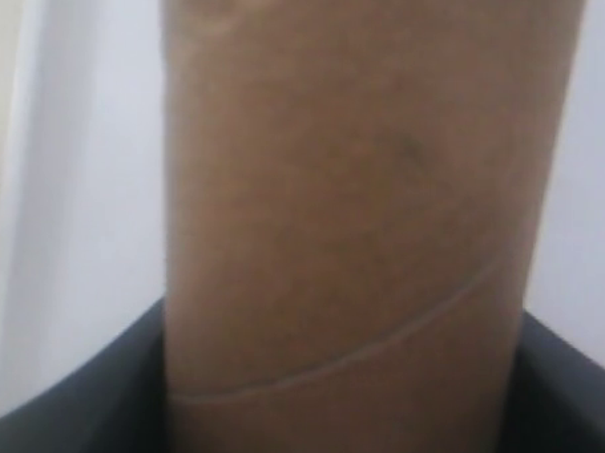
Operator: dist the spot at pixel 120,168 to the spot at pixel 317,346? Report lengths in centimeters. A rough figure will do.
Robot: 12
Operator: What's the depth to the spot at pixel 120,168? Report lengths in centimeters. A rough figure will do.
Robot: 19
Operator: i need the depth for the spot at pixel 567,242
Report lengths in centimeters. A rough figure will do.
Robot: 17
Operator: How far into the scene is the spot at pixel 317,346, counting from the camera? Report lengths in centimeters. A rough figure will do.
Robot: 8
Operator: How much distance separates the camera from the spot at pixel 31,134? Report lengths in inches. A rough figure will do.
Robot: 7
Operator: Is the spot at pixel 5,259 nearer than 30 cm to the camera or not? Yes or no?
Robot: Yes.
